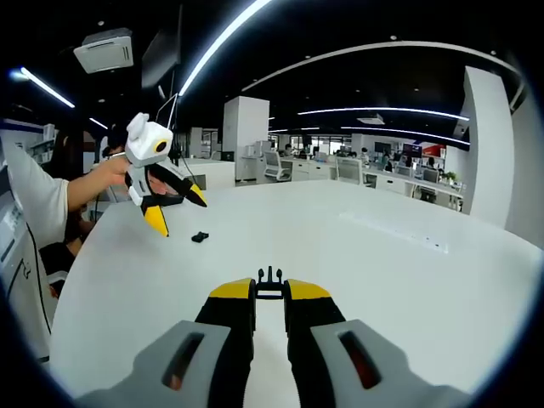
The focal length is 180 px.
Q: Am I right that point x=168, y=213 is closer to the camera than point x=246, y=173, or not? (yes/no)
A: Yes.
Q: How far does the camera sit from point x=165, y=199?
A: 45.3 cm.
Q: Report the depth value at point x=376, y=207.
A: 51.4 cm.
